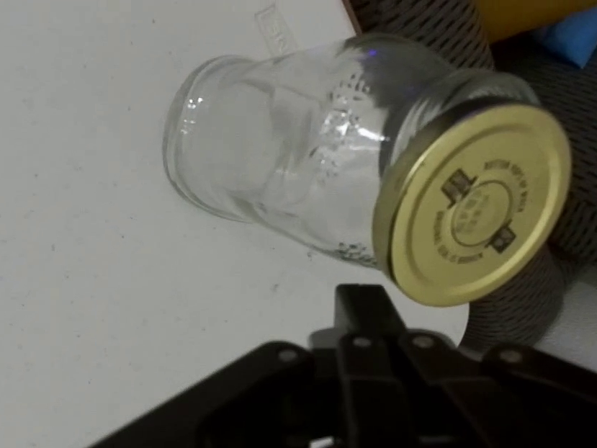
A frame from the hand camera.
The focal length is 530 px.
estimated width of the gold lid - 0.07 metres
